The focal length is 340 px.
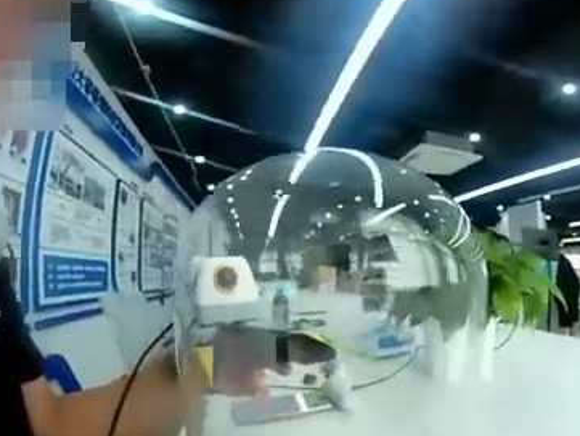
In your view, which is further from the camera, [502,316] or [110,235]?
[110,235]

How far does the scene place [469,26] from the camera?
81.67 inches

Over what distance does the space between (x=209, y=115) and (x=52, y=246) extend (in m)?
2.44

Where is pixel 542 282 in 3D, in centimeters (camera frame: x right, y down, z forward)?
(46.9, 9.7, 50.6)

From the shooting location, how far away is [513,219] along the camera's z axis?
13.270 feet

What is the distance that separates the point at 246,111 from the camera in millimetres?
3668

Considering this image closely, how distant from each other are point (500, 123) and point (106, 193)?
3897 millimetres

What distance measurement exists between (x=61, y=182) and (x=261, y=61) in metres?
1.90

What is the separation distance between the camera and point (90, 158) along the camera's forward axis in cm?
231.5

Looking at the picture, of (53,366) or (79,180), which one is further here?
(79,180)

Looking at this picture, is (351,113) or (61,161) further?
(351,113)

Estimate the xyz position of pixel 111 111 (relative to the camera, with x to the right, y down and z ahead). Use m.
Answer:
(-1.571, -1.012, 2.642)

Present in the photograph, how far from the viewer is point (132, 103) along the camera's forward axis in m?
3.08

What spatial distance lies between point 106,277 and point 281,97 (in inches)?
92.64

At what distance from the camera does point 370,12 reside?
214.0cm

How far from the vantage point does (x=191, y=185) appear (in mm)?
5489

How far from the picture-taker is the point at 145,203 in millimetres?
3749

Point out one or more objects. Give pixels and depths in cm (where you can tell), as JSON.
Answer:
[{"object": "clear glass dome cover", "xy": [333, 269]}, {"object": "green plant", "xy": [526, 285], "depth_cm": 50.0}]
